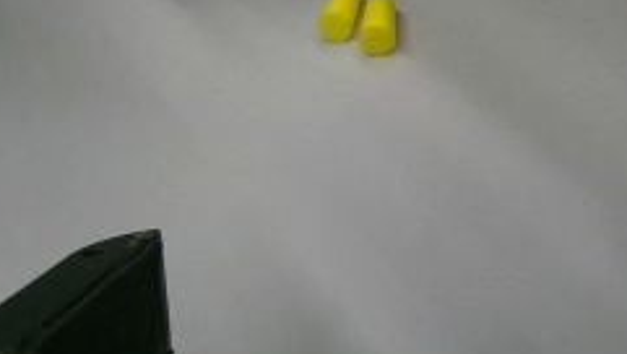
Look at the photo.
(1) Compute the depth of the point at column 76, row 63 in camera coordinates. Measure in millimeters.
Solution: Estimated at 233 millimeters.
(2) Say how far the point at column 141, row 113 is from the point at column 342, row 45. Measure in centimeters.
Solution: I get 7.4 centimeters.
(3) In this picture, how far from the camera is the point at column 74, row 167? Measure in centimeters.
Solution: Roughly 19.8 centimeters from the viewpoint.
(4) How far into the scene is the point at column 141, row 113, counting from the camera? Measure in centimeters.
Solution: Looks like 20.7 centimeters.
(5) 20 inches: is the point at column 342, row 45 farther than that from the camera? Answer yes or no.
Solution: No.
